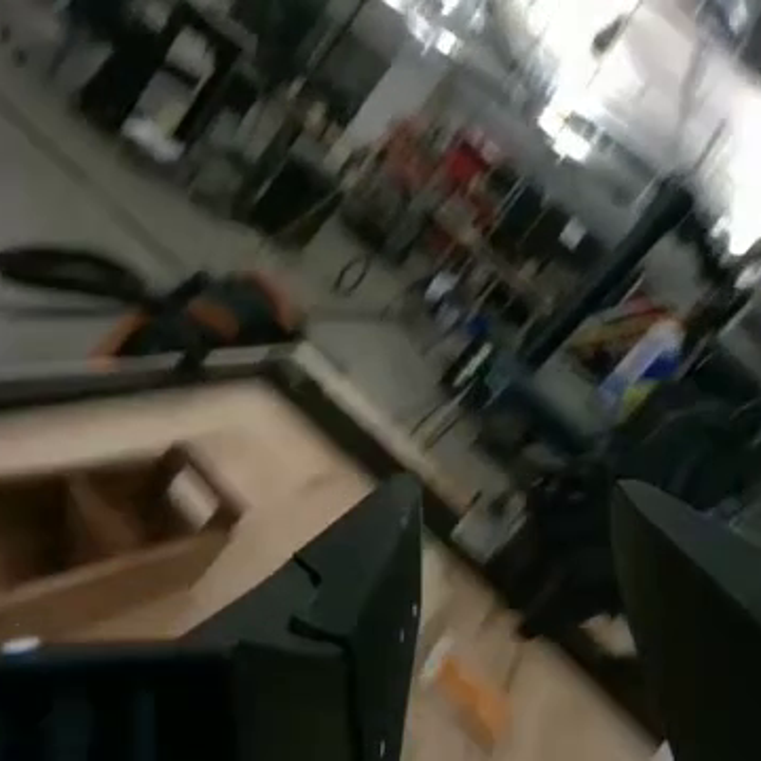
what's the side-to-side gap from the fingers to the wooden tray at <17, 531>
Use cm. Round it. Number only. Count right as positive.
-24
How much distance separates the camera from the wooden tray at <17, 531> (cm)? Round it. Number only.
35
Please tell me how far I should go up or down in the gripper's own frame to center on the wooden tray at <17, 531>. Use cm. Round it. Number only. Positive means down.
+14
